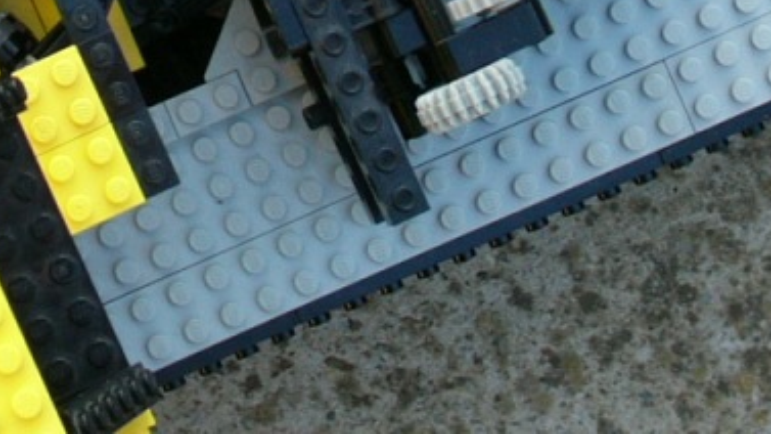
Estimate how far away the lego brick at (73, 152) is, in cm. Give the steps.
Opposite edges: (39, 60), (112, 220)
Real span ≈ 3.3 cm
Span in pixels = √((112 − 39)² + (220 − 60)²) = 176 px
Focal length ≈ 4780 px
Distance = focal length × real span ÷ span in pixels = 4780 × 3.3 ÷ 176 = 89.6 cm
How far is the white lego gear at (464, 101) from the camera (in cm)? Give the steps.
Opposite edges: (417, 120), (525, 74)
Real span ≈ 2.3 cm
Span in pixels = √((525 − 417)² + (120 − 74)²) = 117 px
Distance = focal length × real span ÷ span in pixels = 4780 × 2.3 ÷ 117 = 94.0 cm
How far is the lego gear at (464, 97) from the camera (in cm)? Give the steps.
Opposite edges: (418, 121), (525, 74)
Real span ≈ 2.3 cm
Span in pixels = √((525 − 418)² + (121 − 74)²) = 117 px
Distance = focal length × real span ÷ span in pixels = 4780 × 2.3 ÷ 117 = 94.0 cm
